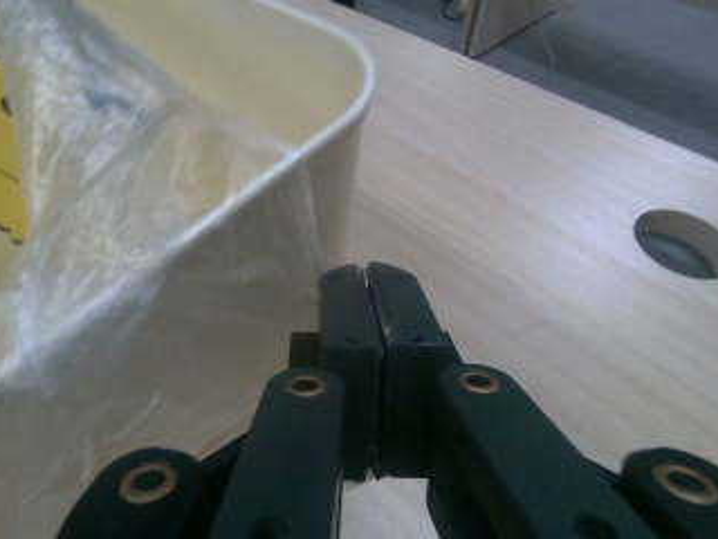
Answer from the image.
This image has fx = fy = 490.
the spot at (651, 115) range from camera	59.6 inches.
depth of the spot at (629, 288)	9.9 inches.
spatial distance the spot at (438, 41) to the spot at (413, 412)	73.0 inches.
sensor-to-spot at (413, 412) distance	3.0 inches.
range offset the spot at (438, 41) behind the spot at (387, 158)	55.7 inches.
